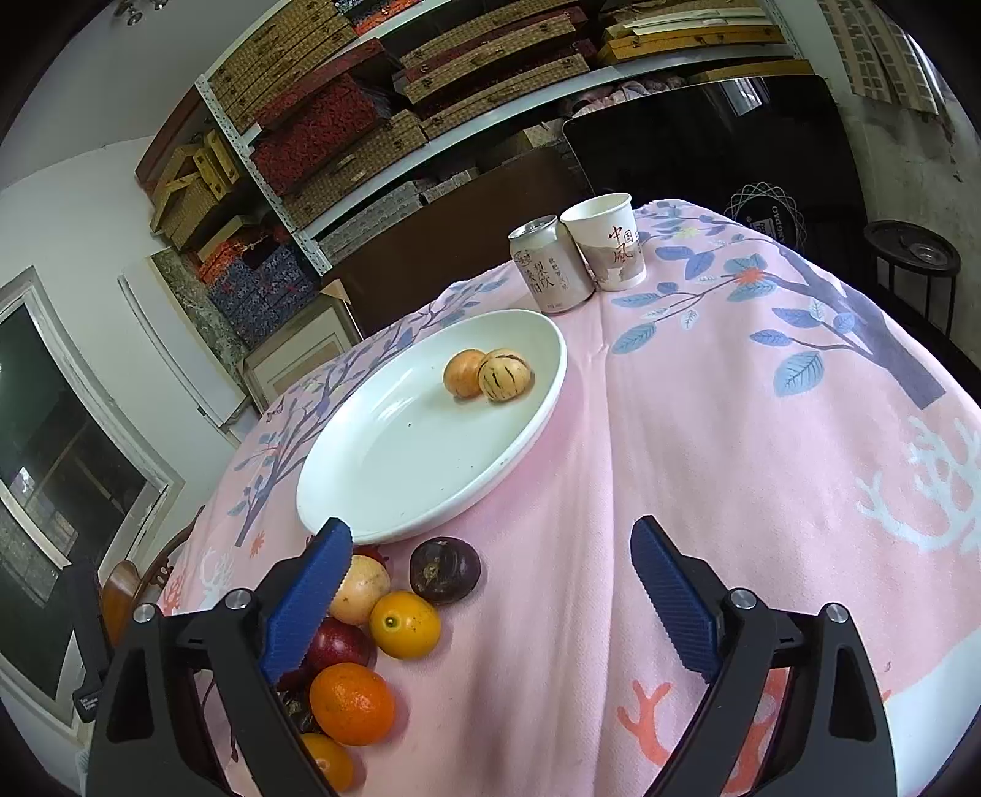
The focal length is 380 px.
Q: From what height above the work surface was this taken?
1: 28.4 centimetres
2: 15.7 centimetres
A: 2: 15.7 centimetres
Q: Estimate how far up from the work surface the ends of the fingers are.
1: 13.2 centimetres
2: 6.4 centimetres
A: 2: 6.4 centimetres
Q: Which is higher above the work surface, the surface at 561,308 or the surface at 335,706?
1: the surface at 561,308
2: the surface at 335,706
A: 2: the surface at 335,706
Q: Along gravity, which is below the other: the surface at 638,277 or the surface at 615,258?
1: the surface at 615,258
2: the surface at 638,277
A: 2: the surface at 638,277
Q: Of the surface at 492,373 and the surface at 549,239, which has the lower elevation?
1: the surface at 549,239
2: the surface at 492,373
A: 2: the surface at 492,373
